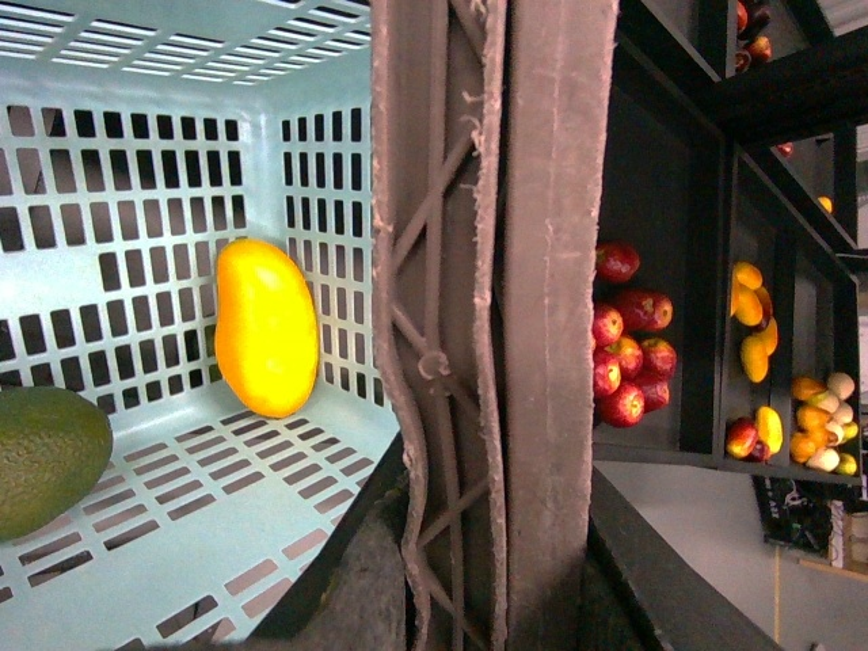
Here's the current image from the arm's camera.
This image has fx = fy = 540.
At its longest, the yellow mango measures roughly 105 millimetres.
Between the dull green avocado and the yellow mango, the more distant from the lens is the yellow mango.
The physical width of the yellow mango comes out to 59 millimetres.
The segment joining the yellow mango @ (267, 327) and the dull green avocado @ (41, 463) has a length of 125 millimetres.
